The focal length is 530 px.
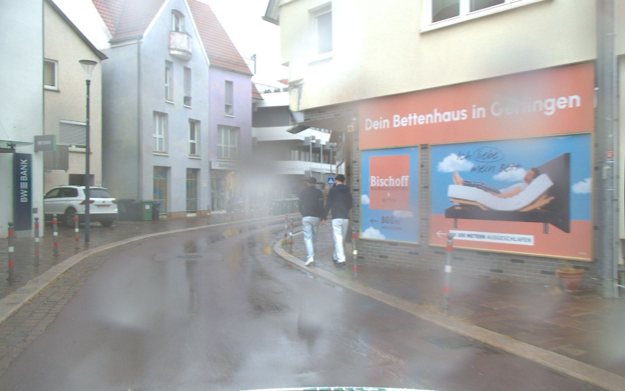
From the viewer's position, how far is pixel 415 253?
1032cm

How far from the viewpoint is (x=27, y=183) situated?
15.8 metres

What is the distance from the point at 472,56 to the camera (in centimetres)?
919

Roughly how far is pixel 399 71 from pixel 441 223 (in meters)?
2.96

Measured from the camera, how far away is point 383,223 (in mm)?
10953

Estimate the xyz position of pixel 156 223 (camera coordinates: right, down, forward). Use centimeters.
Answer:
(-737, 136, 2402)

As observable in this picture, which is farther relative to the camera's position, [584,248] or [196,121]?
[196,121]

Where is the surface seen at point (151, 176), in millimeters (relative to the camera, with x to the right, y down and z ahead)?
(-8919, -835, 28219)

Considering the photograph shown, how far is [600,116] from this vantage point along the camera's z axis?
7725 millimetres

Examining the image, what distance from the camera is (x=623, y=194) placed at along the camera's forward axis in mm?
7544

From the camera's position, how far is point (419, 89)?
10.2 metres

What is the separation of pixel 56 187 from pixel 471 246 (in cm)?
1877

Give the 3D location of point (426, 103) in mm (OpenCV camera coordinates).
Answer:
(2075, -1610, 9999)

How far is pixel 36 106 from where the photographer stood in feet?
53.5

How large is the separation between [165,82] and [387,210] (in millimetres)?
22203

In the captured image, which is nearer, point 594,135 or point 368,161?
point 594,135

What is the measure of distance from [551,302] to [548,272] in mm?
1647

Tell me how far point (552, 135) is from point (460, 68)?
2.01 m

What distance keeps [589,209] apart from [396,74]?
4.31 metres

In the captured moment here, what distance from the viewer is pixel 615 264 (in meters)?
7.09

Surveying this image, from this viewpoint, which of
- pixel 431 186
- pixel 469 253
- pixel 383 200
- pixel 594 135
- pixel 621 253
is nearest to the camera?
pixel 621 253

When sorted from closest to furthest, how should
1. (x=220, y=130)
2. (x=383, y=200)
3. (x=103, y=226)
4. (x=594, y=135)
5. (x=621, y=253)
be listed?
(x=621, y=253)
(x=594, y=135)
(x=383, y=200)
(x=103, y=226)
(x=220, y=130)

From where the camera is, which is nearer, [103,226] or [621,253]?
[621,253]
